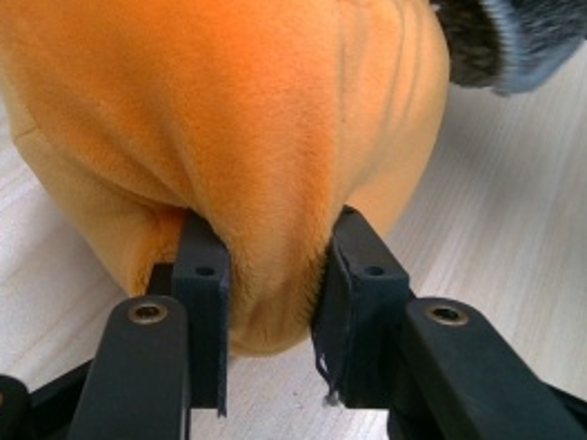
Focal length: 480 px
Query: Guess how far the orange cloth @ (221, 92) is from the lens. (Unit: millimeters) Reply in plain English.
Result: The range from the camera to the orange cloth @ (221, 92) is 72 millimetres.
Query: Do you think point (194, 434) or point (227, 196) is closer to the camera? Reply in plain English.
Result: Comparing point (194, 434) with point (227, 196), the nearer to the camera is point (227, 196).
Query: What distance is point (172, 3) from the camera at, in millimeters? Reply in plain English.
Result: Looking through the camera, point (172, 3) is about 68 millimetres away.
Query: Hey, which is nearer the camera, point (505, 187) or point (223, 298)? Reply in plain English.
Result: Between point (223, 298) and point (505, 187), the nearer to the camera turns out to be point (223, 298).
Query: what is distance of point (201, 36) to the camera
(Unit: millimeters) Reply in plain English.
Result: The depth of point (201, 36) is 69 millimetres.
